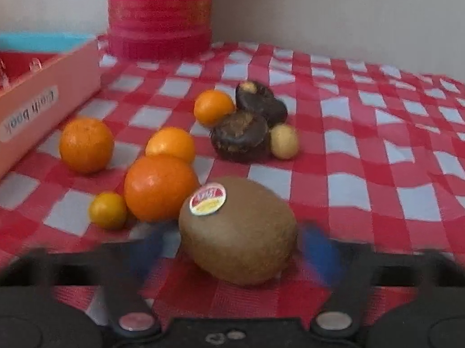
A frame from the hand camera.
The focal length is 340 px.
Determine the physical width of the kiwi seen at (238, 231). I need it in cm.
5.2 centimetres.
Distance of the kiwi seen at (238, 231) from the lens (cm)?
13.3 centimetres.
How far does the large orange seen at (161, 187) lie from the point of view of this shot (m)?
0.161 metres.
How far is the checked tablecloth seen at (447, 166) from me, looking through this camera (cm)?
24.9 centimetres.
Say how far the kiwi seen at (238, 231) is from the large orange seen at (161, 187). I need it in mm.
50 millimetres.
